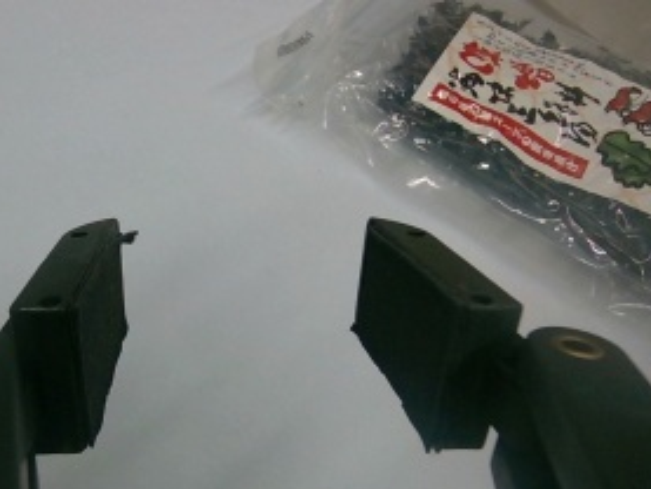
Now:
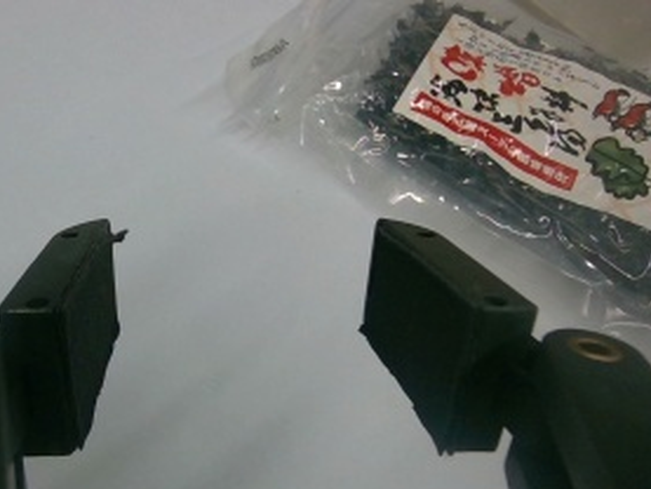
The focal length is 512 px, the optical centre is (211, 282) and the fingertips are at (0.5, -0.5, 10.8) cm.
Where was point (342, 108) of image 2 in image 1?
[363, 95]
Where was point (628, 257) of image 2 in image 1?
[634, 242]
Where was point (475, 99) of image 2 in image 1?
[491, 92]
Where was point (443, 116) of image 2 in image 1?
[459, 106]
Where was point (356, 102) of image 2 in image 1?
[377, 90]
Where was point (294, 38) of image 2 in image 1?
[319, 31]
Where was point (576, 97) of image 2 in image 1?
[589, 93]
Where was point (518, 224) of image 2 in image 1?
[529, 208]
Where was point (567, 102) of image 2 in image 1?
[581, 97]
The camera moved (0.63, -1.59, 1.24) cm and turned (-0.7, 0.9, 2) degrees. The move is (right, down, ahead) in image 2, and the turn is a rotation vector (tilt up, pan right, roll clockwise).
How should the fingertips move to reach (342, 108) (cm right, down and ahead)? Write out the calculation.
In image 1: (363, 95)
Lens distortion: small
With the camera's turn undone = (363, 95) rotated by (0.7, -0.9, -2) degrees = (348, 84)
Disparity in y = 84 - 108 = -24 px
Pixels from centre = 84 - 282 = -198 px
Depth = (focal length * move down - pixels from centre * move ahead) / disparity = (512 * (-1.59) - (-198) * 1.24) / (-24) = (-814.08 - (-245.52)) / (-24) = -568.56 / (-24) = 23.7 cm
Right of the camera = (x - centre x) * depth / focal length = (342 - 211) * 23.7 / 512 = 6.1 cm
Down from the camera = (y - centre y) * depth / focal length = (108 - 282) * 23.7 / 512 = -8.1 cm
From the fingertips = (right, down, depth) - fingertips = (6.1, -8.1, 23.7) - (0.5, -0.5, 10.8) = (5.6, -7.6, 12.9) cm
Would closing now pinch that exact spot? no
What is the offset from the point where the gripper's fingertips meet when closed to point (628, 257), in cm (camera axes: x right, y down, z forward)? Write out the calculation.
In image 1: (634, 242)
Lens distortion: small
With the camera's turn undone = (634, 242) rotated by (0.7, -0.9, -2) degrees = (619, 222)
Disparity in y = 222 - 257 = -35 px
Pixels from centre = 222 - 282 = -60 px
Depth = (focal length * move down - pixels from centre * move ahead) / disparity = (512 * (-1.59) - (-60) * 1.24) / (-35) = (-814.08 - (-74.4)) / (-35) = -739.68 / (-35) = 21.1 cm
Right of the camera ≈ 17.4 cm
Down from the camera ≈ -1.1 cm
From the fingertips = (right, down, depth) - fingertips = (17.4, -1.1, 21.1) - (0.5, -0.5, 10.8) = (16.9, -0.6, 10.3) cm
Would closing now pinch that exact spot? no
